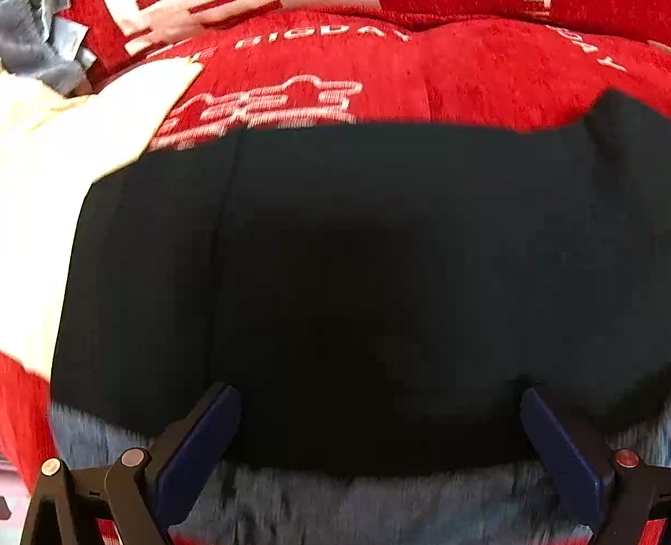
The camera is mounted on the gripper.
How far is point (430, 398) from me, looking through this camera? I need it in inches. No need to be exact. Leave out the unit. 4
How far is point (185, 288) from me, looking through this camera? I need it in inches. No need to be exact. Leave out the unit. 5
How far is point (419, 102) from me, looking through this camera? I need it in inches. No need to be exact. Leave out the unit. 9
How far is point (617, 165) from me, looking through this camera? I need it in inches. No need to be exact. Leave out the unit. 5
